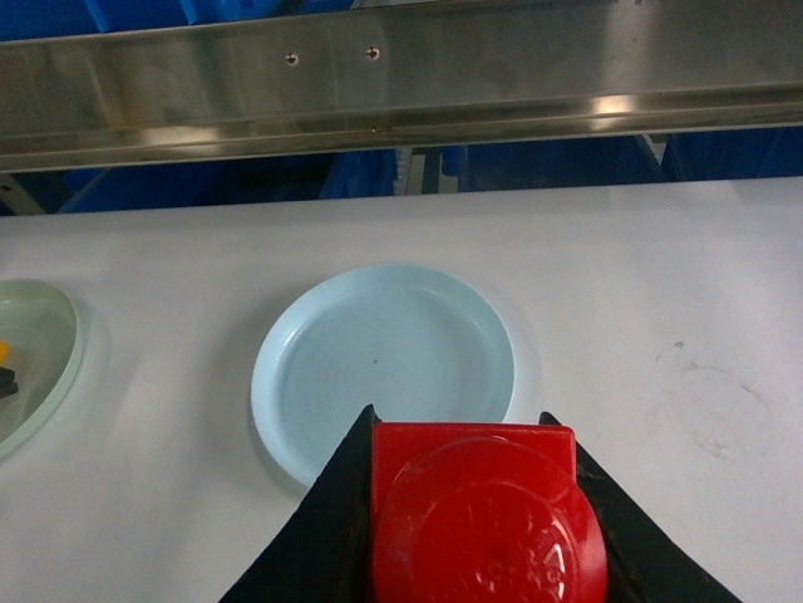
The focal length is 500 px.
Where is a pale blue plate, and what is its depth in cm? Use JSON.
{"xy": [383, 364], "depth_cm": 36.2}
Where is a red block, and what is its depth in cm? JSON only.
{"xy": [483, 520], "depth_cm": 6.1}
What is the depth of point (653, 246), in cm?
41.0
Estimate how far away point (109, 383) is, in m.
0.38
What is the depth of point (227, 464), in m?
0.33
